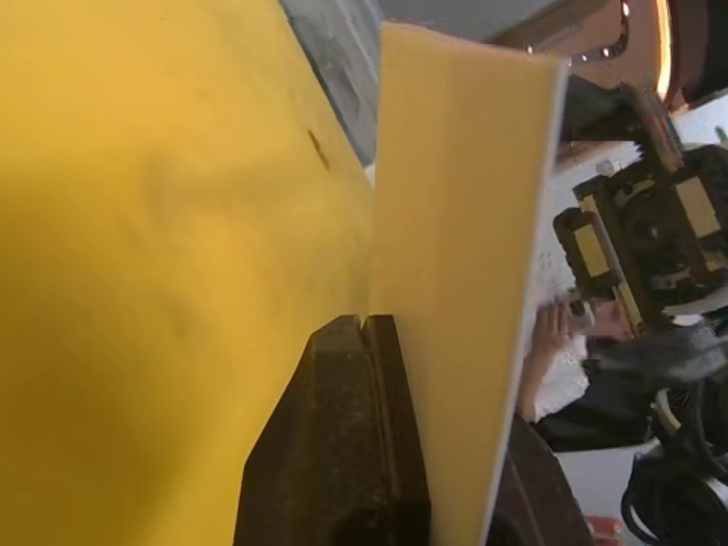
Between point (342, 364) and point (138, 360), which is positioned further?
point (138, 360)

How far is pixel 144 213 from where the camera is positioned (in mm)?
162

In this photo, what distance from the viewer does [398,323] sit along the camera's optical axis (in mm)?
76

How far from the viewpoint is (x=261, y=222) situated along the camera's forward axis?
228 millimetres

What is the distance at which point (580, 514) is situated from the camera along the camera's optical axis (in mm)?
62

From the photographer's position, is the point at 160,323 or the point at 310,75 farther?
the point at 310,75

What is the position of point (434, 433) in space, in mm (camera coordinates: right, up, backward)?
(7, -16, -60)

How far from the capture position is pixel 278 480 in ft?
0.196

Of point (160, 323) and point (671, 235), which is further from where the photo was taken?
point (671, 235)

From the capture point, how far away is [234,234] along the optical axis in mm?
203

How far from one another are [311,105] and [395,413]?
1.088ft

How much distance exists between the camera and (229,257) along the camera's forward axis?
0.637 ft

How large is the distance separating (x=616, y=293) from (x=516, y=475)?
0.539 feet

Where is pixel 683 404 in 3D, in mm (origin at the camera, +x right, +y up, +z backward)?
(149, -62, -286)

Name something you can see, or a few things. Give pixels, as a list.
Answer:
- matchbox (461, 302)

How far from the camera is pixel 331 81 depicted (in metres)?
0.441

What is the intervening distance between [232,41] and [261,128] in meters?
0.051

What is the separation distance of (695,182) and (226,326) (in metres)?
0.154
